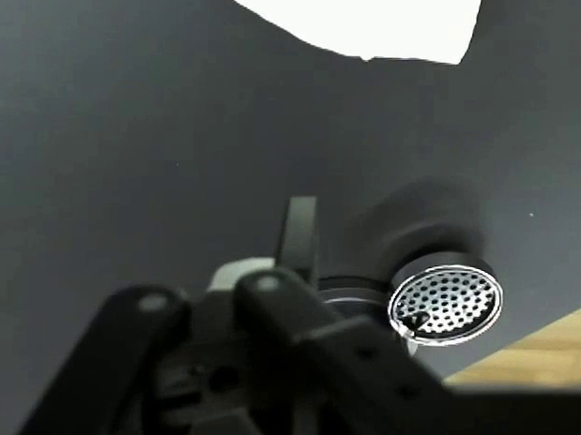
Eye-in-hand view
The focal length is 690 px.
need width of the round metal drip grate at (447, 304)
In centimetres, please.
9.0 centimeters

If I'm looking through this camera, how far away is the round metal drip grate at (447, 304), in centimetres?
54.2 centimeters

